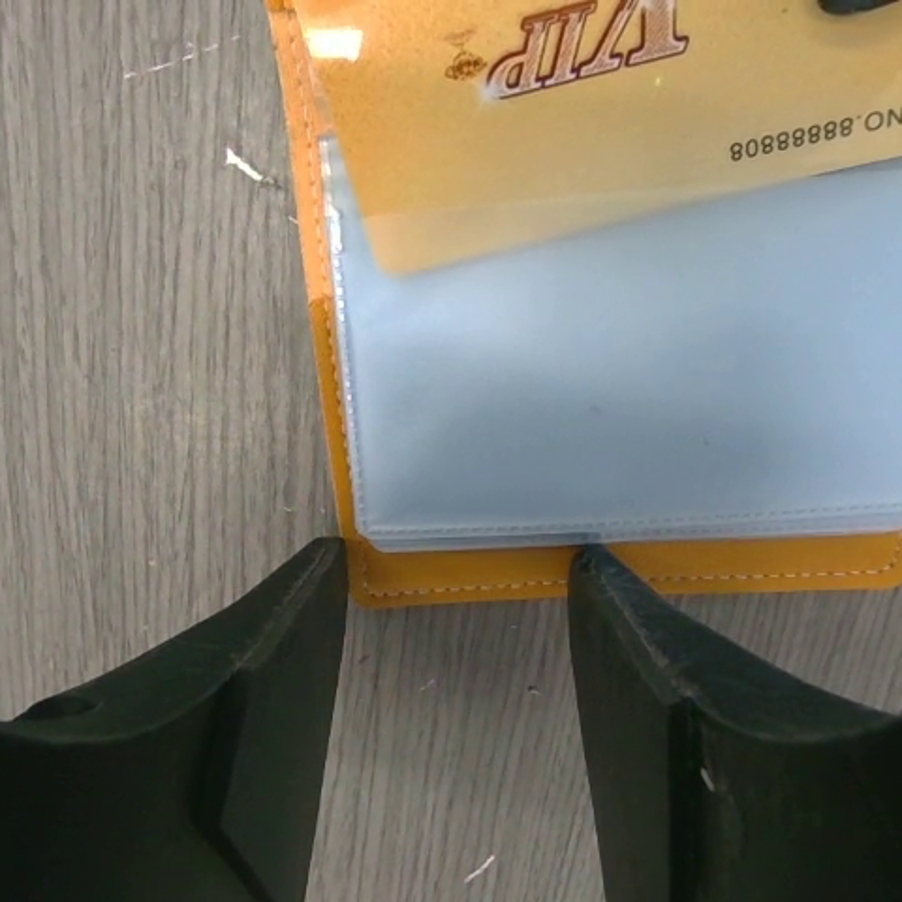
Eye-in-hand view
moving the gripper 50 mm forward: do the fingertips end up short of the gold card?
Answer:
No.
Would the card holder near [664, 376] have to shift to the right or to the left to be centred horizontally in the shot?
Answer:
Left.
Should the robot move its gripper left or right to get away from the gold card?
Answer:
Left.
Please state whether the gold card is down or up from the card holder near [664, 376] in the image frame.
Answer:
Up.
